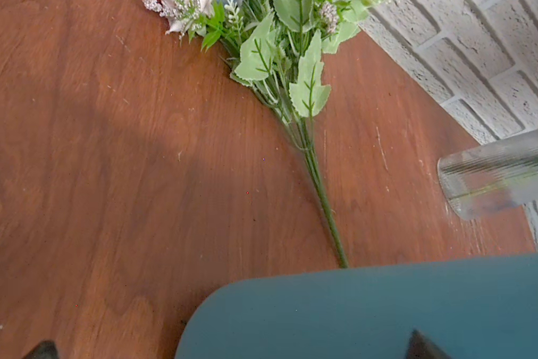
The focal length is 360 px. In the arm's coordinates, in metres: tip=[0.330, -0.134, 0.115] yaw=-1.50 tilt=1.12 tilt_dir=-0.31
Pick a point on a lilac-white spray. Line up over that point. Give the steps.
Lilac-white spray: at (284, 1)
Spot straight below the gripper: (99, 358)
Offset right in the picture ≈ 0.075 m
Offset up in the picture ≈ 0.217 m
Picture right, in the arm's axes = (cos(yaw), sin(yaw)) = (cos(-1.50), sin(-1.50)) = (0.071, -0.997)
Picture up, in the arm's axes = (-sin(yaw), cos(yaw)) = (0.997, 0.071)
Move = offset right × picture right + offset up × picture up = 0.075 × (0.071, -0.997) + 0.217 × (0.997, 0.071) = (0.222, -0.059) m
New position = tip + move = (0.330, -0.134) + (0.222, -0.059) = (0.552, -0.193) m
Distance to move = √(0.222² + (-0.059)²) = 0.230 m
Lined up before the move (within 0.02 m)? 0.230 ≥ 0.02, so no
